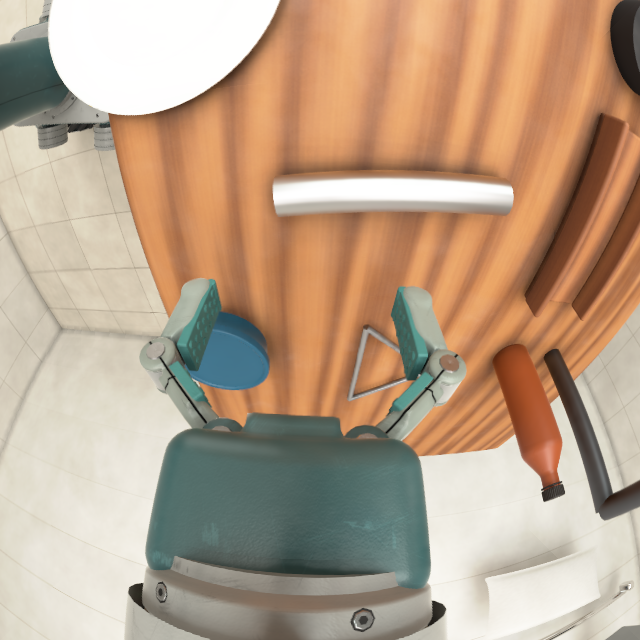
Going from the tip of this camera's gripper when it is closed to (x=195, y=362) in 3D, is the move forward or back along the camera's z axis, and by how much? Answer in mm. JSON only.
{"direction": "back", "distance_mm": 22}

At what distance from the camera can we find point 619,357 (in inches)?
46.95

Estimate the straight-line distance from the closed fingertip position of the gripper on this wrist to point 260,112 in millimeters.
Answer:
154

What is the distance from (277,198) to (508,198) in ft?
0.57

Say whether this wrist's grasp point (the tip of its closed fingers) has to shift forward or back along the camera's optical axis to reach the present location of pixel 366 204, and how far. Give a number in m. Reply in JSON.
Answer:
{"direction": "forward", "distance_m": 0.082}

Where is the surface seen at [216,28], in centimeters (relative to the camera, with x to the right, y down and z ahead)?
(-6.7, -18.7, 12.4)

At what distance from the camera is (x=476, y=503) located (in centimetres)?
104.0

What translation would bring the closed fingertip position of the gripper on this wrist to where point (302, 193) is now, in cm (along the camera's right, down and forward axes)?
(-0.7, -7.7, 7.8)

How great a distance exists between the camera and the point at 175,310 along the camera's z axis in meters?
0.10

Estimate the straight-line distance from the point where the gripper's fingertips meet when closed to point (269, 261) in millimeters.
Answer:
168

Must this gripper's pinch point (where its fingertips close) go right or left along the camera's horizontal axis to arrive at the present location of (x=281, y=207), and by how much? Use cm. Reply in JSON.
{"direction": "left", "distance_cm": 2.2}

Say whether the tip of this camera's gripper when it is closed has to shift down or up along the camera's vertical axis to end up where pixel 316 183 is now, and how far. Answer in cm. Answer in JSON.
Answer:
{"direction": "up", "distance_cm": 8.4}

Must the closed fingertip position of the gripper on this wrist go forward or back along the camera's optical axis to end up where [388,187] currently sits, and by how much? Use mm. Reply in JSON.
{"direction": "forward", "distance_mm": 73}

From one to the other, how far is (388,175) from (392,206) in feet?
0.07

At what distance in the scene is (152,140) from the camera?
18.8 centimetres

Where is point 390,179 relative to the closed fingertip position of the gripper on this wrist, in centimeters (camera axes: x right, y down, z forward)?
(5.4, -8.7, 7.3)

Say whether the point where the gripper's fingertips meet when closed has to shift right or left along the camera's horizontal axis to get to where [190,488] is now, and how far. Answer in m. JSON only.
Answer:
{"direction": "left", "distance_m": 0.019}

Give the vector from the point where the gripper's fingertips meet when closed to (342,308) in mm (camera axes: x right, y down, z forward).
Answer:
(29, -2, 199)

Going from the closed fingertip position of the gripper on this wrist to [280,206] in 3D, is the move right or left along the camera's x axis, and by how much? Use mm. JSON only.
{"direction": "left", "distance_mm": 22}

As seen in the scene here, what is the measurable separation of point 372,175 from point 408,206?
1.33 inches
